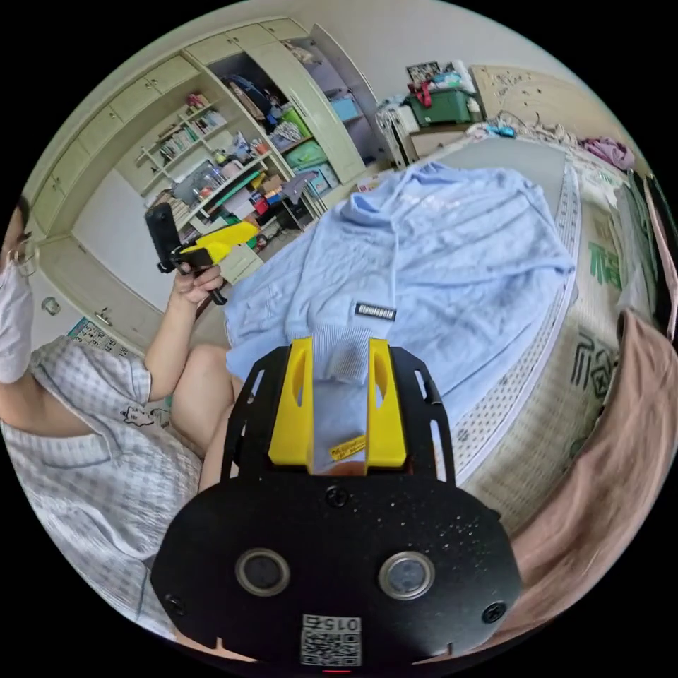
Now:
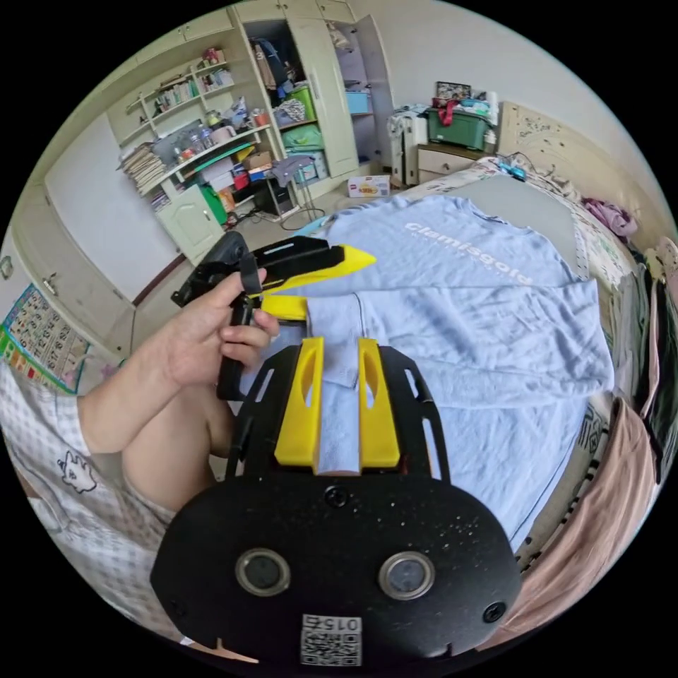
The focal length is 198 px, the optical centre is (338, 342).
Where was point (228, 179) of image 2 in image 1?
[249, 207]
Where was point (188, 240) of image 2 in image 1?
[224, 266]
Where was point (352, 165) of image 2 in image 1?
[359, 168]
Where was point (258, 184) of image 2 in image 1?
[277, 206]
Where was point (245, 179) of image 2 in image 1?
[264, 203]
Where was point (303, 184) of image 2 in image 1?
[317, 197]
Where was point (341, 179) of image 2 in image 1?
[352, 183]
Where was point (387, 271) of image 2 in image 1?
[334, 250]
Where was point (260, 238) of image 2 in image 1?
hidden
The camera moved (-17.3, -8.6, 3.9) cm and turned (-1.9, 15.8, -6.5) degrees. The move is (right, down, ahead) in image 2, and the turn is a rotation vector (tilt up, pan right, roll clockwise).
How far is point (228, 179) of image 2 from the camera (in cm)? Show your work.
In image 1: (249, 207)
Lens distortion: too large to triangulate
Estimated depth ~ 139.1 cm
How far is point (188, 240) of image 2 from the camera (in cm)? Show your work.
In image 1: (224, 266)
Lens distortion: too large to triangulate
Estimated depth ~ 133.3 cm
